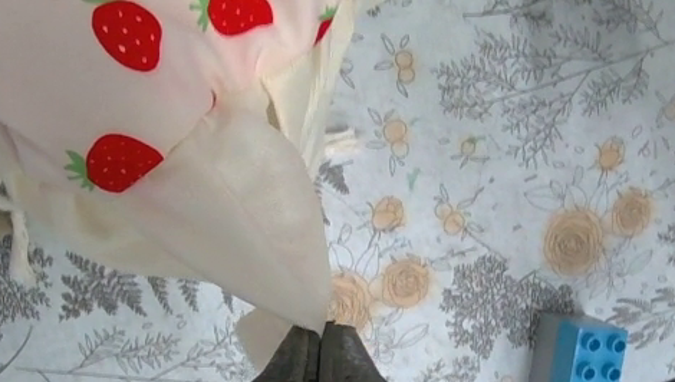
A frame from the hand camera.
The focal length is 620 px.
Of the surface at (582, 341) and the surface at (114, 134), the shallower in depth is the surface at (114, 134).
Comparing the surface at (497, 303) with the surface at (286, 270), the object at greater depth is the surface at (497, 303).
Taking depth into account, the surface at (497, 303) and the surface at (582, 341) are 5.0 cm apart.
